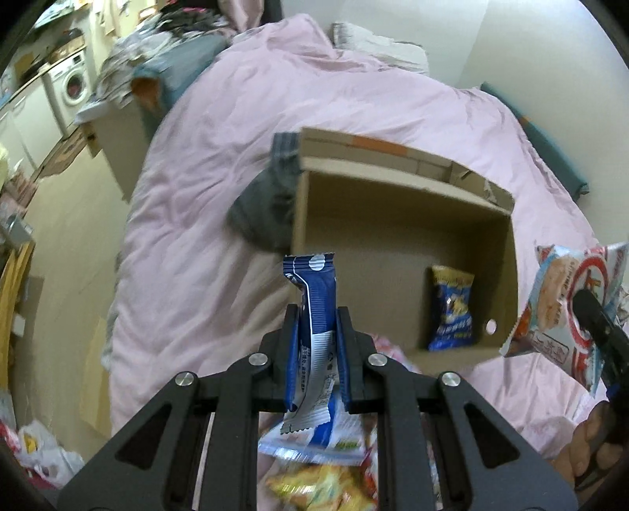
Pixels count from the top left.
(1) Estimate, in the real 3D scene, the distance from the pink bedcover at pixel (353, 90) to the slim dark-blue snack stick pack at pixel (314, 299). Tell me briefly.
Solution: About 31.4 inches, straight-line.
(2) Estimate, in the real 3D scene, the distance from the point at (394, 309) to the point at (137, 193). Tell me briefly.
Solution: About 16.3 inches, straight-line.
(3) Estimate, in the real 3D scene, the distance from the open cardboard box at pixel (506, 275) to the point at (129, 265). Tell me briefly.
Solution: About 20.1 inches, straight-line.
